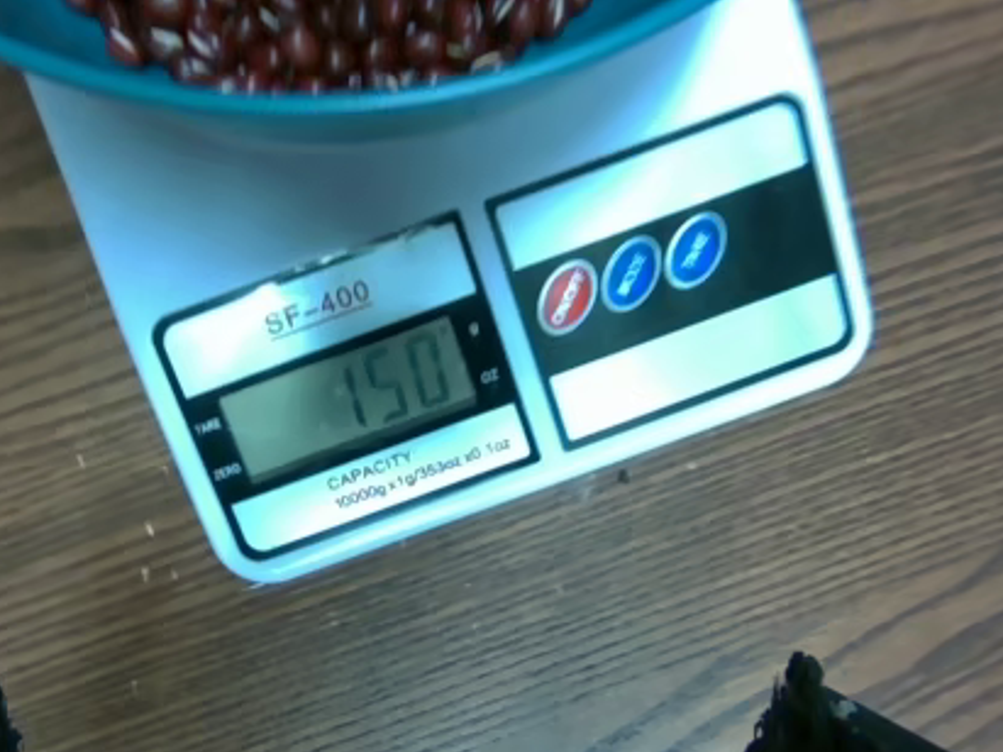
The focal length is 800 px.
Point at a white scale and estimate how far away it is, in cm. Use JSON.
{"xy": [442, 313], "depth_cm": 16.6}
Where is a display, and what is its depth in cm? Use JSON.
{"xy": [318, 411], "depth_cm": 16.9}
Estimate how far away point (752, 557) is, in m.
0.191
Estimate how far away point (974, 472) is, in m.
0.190
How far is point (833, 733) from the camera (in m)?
0.084
